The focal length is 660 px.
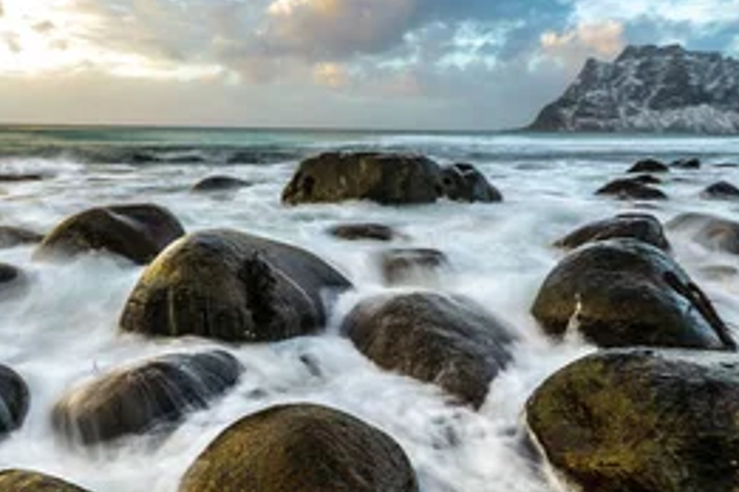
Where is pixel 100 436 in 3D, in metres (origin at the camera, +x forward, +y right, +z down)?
(3.35, -1.43, 1.02)

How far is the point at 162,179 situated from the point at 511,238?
10.5 metres

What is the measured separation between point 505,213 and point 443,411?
7.48 metres

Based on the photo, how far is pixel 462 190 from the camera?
1189 centimetres

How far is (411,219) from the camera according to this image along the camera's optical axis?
9.77 meters

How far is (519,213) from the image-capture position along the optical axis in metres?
11.0

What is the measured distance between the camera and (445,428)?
3627mm

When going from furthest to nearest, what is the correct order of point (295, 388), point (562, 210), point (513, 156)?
point (513, 156)
point (562, 210)
point (295, 388)

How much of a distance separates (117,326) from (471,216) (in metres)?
6.56

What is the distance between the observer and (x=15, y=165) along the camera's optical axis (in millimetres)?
19577

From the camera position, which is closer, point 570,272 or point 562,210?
point 570,272

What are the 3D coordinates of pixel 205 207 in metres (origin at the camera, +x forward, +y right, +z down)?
(11.45, -2.87, -0.60)

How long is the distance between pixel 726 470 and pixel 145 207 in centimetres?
616

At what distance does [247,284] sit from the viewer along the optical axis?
184 inches

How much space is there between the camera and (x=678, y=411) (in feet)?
9.37

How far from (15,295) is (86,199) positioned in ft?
23.1

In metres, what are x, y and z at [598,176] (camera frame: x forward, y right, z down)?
(18.89, 6.37, -1.81)

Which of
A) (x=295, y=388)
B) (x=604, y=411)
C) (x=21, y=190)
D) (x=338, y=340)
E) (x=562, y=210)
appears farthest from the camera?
(x=21, y=190)

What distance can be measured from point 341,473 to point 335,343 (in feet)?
7.19

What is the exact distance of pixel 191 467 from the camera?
282 centimetres

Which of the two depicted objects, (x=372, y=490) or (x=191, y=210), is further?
(x=191, y=210)

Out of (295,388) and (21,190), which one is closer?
(295,388)

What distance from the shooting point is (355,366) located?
440cm
